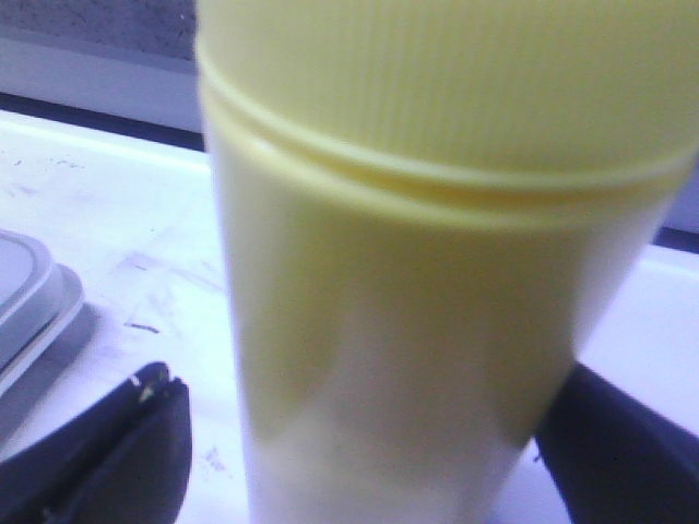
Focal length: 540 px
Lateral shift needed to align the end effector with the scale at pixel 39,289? 10.6 cm to the left
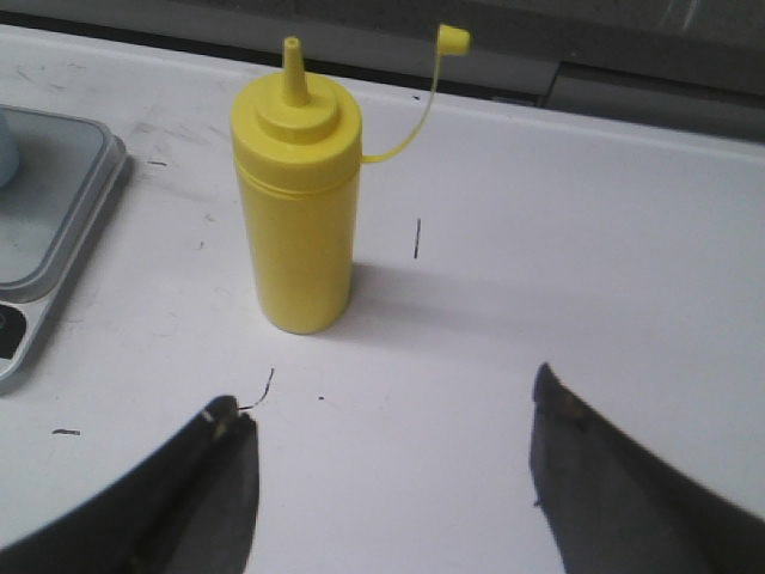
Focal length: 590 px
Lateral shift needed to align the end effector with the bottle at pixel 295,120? 4.0 cm to the left
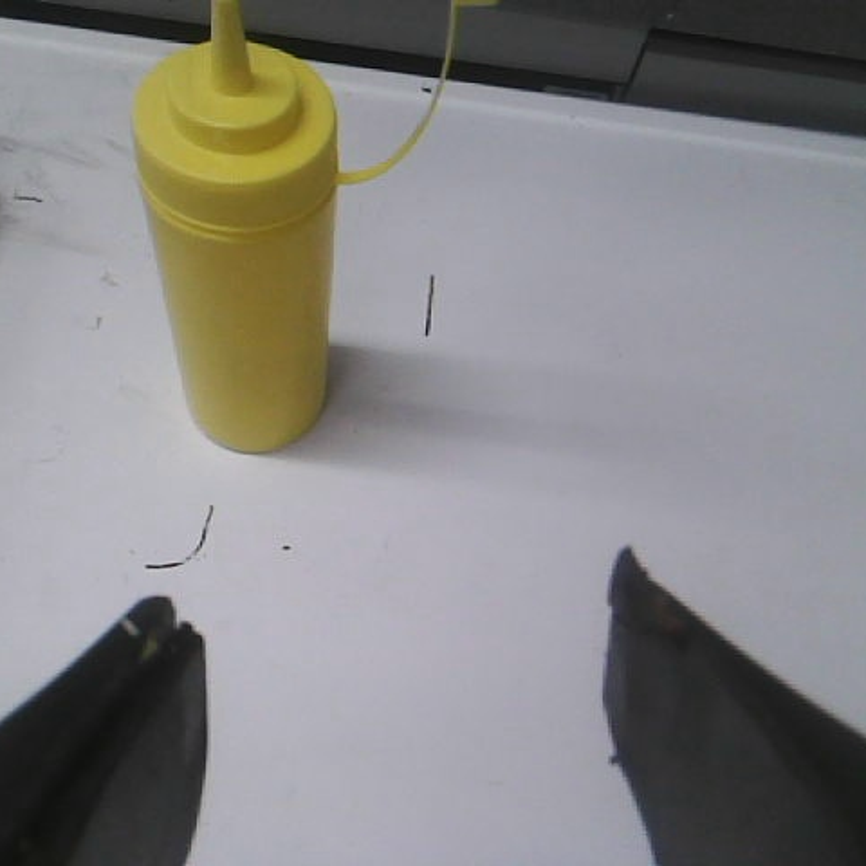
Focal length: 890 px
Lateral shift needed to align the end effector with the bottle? 4.6 cm to the left
